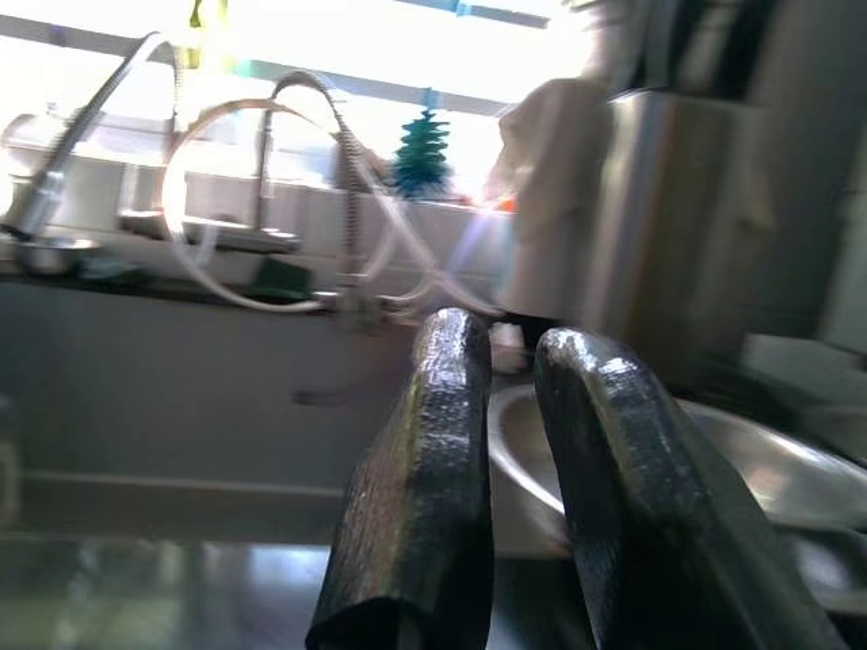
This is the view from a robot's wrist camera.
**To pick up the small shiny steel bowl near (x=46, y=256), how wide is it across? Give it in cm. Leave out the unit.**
4.1

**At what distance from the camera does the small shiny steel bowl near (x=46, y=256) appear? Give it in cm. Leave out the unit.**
55.2

